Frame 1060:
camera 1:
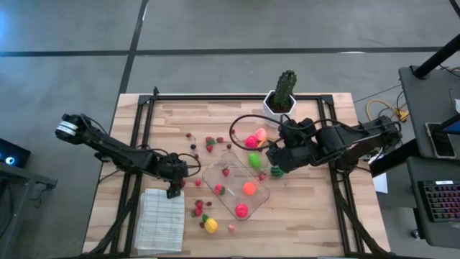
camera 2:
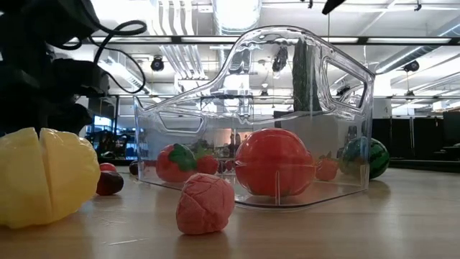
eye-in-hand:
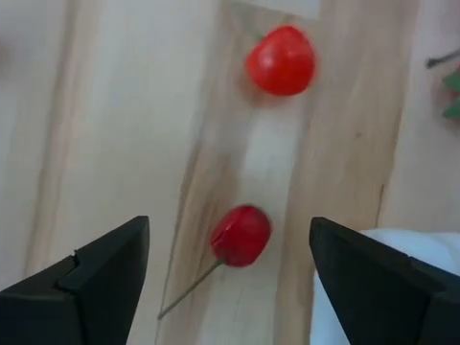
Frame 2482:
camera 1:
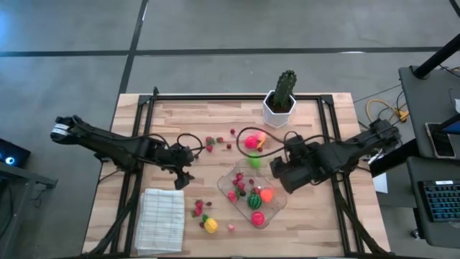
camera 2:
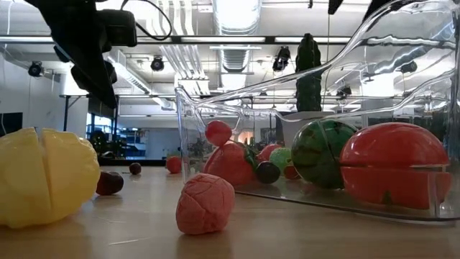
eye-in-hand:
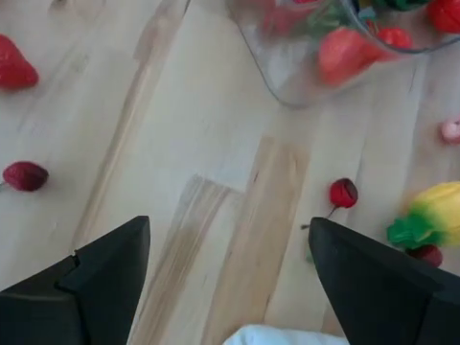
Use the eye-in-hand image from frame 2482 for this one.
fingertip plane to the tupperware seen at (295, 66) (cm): 17.5
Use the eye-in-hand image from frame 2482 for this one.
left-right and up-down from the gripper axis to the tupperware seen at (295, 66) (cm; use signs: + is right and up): 6.6, 5.3
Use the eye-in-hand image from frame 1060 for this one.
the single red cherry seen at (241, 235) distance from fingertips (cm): 0.8
